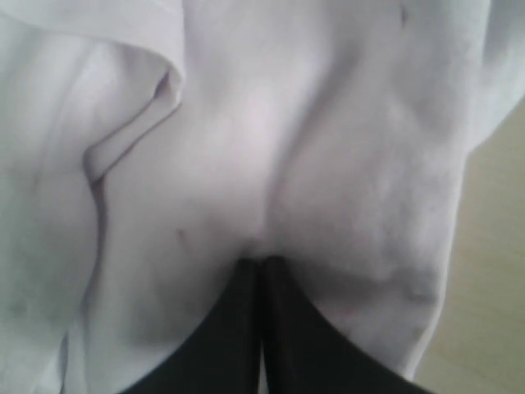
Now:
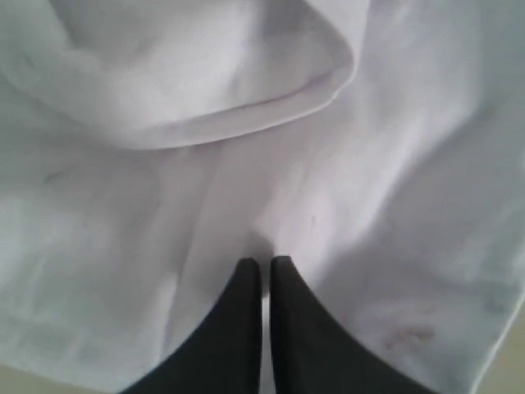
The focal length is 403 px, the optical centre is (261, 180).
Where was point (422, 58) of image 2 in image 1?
[247, 23]
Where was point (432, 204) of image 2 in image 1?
[305, 196]
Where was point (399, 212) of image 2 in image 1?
[270, 211]
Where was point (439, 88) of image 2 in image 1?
[275, 53]
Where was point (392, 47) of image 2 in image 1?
[209, 19]
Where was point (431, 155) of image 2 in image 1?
[289, 136]
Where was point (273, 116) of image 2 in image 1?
[88, 128]
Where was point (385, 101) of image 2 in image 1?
[216, 83]
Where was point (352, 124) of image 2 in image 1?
[182, 118]
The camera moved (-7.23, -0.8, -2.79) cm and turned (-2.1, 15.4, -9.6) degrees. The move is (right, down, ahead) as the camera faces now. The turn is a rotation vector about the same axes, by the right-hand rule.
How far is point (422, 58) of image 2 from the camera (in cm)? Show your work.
In image 1: (247, 23)
Lens distortion: small
With the camera's turn undone = (247, 23) rotated by (2.1, -15.4, 9.6) degrees = (164, -10)
Parallax in x = 164 − 422 = -258 px
Pixels from centre = 164 − 261 = -97 px
Depth = (focal length × move right − pixels from centre × move ahead) / parallax = (403 × (-7.23) − (-97) × (-2.79)) / (-258) = (-2913.69 − 270.63) / (-258) = -3184.32 / (-258) = 12.3 cm
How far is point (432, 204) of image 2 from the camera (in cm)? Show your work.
In image 1: (305, 196)
Lens distortion: small
With the camera's turn undone = (305, 196) rotated by (2.1, -15.4, 9.6) degrees = (194, 179)
Parallax in x = 194 − 432 = -238 px
Pixels from centre = 194 − 261 = -67 px
Depth = (focal length × move right − pixels from centre × move ahead) / parallax = (403 × (-7.23) − (-67) × (-2.79)) / (-238) = (-2913.69 − 186.93) / (-238) = -3100.62 / (-238) = 13.0 cm
